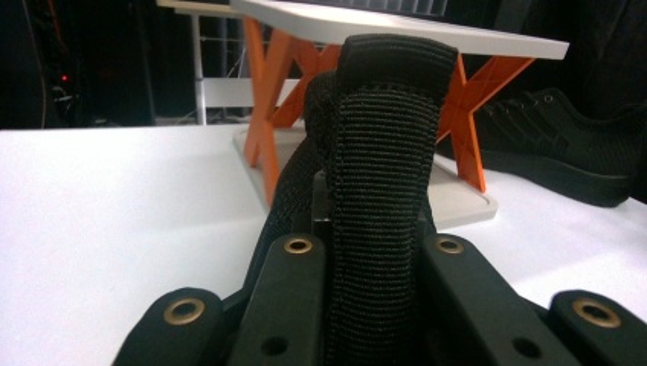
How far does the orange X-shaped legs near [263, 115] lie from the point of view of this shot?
Approximately 286 millimetres.
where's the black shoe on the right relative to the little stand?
next to it, on its right
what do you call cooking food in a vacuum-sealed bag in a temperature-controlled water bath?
sous vide
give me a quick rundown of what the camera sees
Black gripper fingers with brass-colored rivets are around an upright black ribbed strap. Behind it on a white tabletop are a small stand with a pale top and orange crossed legs, and a black shoe. The background is mostly dark, with a small red light at the left.
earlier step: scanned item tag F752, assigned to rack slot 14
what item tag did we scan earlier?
F752
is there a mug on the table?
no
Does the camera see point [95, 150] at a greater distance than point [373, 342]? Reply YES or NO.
YES.
